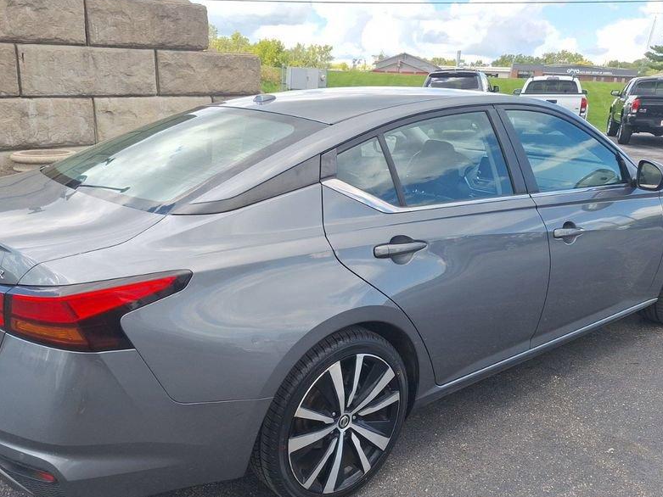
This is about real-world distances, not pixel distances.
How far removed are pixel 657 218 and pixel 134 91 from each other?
686 centimetres

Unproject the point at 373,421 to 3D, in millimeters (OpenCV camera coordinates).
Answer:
(174, 711, 2593)

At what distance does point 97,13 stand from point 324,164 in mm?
6808

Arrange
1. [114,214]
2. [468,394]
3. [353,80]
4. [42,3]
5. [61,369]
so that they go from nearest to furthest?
[61,369]
[114,214]
[468,394]
[42,3]
[353,80]

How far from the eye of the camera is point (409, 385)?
109 inches

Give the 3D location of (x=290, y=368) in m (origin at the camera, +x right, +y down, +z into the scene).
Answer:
(-0.14, 0.41, 2.18)

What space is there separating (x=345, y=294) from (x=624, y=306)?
2.35 meters

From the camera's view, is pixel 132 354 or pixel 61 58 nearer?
pixel 132 354

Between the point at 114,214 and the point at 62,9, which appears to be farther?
the point at 62,9

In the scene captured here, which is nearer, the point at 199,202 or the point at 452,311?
the point at 199,202

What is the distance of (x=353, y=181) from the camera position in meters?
2.55

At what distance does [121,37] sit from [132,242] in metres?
7.17

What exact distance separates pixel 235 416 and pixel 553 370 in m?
2.38

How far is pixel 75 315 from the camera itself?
180 cm

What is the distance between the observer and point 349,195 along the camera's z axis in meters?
2.50

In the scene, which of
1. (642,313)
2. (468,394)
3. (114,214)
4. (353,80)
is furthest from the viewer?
(353,80)

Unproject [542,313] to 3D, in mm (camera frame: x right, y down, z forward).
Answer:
(1054, 327, 3226)

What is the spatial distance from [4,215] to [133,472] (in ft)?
3.37

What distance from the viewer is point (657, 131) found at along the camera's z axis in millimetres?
17305

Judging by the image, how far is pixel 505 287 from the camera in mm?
2951

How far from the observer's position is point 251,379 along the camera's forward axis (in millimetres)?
2080

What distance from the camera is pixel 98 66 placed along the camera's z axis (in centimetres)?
821

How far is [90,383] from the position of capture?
1.83m
